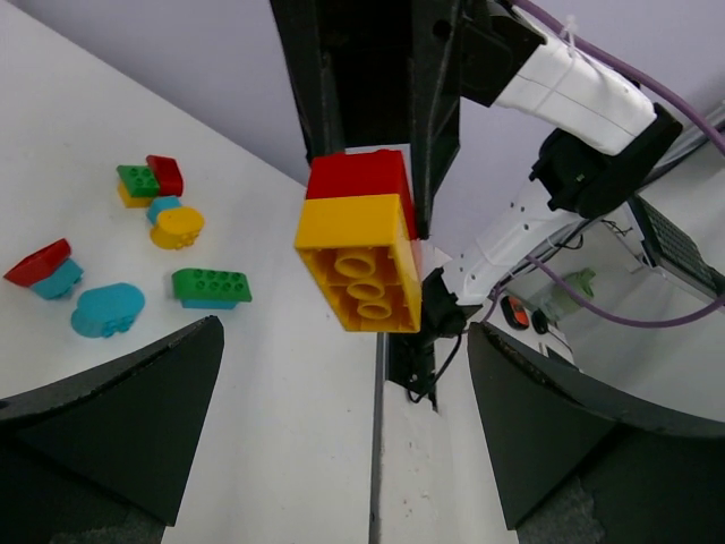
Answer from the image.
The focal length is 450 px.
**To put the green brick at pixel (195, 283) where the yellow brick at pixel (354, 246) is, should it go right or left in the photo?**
right

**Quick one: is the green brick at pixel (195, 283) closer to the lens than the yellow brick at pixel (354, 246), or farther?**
farther

